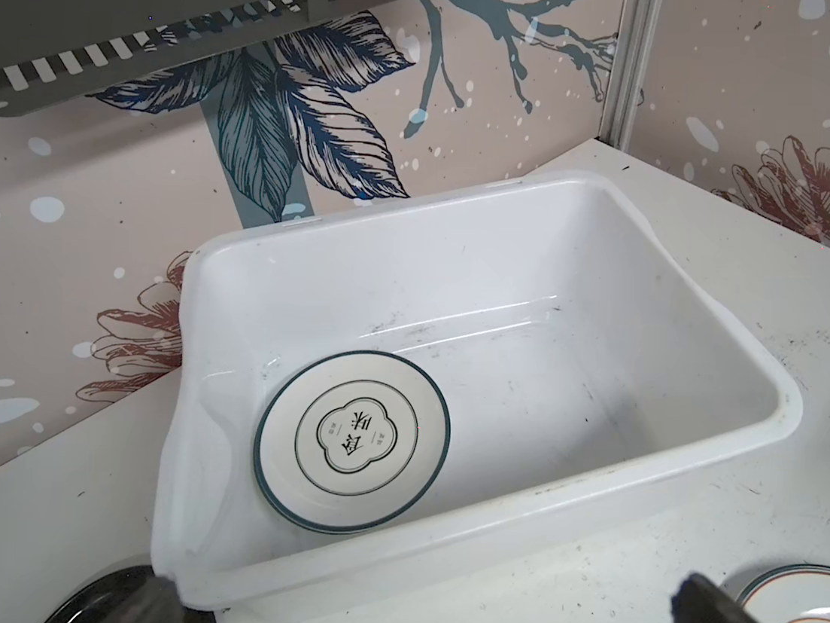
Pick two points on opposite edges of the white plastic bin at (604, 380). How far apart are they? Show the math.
True size ≈ 42.0 cm
Edge pixels: (164, 447), (741, 324)
Size in the image = √((741 - 164)² + (447 - 324)²) = 590 px
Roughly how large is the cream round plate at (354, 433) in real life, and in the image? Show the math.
True size ≈ 17.7 cm
Edge pixels: (287, 517), (416, 366)
Size in the image = √((416 - 287)² + (517 - 366)²) = 199 px
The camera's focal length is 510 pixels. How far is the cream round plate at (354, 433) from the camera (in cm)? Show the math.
Depth = focal length · true size / size in the image = 510 · 17.7 / 199 = 45.4 cm
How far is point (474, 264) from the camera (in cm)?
56.2
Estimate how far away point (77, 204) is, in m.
0.449
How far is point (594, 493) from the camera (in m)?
0.302
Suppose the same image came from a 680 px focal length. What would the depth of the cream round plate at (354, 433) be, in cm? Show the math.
Depth = focal length · true size / size in the image = 680 · 17.7 / 199 = 60.5 cm
